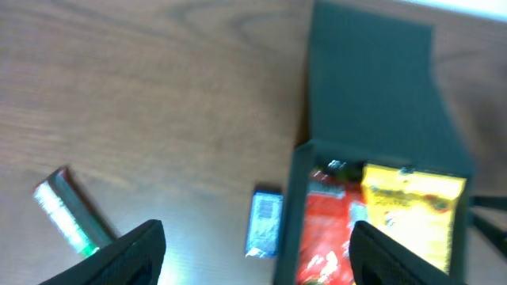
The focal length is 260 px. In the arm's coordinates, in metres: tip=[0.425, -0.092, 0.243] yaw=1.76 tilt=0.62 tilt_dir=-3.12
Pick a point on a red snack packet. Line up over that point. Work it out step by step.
Red snack packet: pixel (335, 209)
Spot straight below the gripper: (231, 196)
Offset right in the image ≈ 0.120 m
Offset up in the image ≈ -0.012 m
Image right, in the arm's axes = (cos(yaw), sin(yaw)) = (cos(1.76), sin(1.76)) = (-0.188, 0.982)
Image up, in the arm's axes = (-sin(yaw), cos(yaw)) = (-0.982, -0.188)
Move = offset right * image right + offset up * image up = 0.120 * (-0.188, 0.982) + (-0.012) * (-0.982, -0.188) = (-0.011, 0.120) m
Goal = tip + move = (0.425, -0.092) + (-0.011, 0.120) = (0.414, 0.028) m
Distance to move = sqrt((-0.011)^2 + 0.120^2) = 0.121 m
Lined up before the move (within 0.02 m)? 0.121 >= 0.02, so no
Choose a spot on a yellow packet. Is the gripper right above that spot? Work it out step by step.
Yellow packet: pixel (410, 199)
Spot straight below the gripper: (231, 196)
Offset right in the image ≈ 0.207 m
Offset up in the image ≈ 0.001 m
Image right, in the arm's axes = (cos(yaw), sin(yaw)) = (cos(1.76), sin(1.76)) = (-0.188, 0.982)
Image up, in the arm's axes = (-sin(yaw), cos(yaw)) = (-0.982, -0.188)
Move = offset right * image right + offset up * image up = 0.207 * (-0.188, 0.982) + 0.001 * (-0.982, -0.188) = (-0.040, 0.203) m
Goal = tip + move = (0.425, -0.092) + (-0.040, 0.203) = (0.385, 0.111) m
Distance to move = sqrt((-0.040)^2 + 0.203^2) = 0.207 m
Lined up (within 0.02 m)? 0.207 >= 0.02, so no
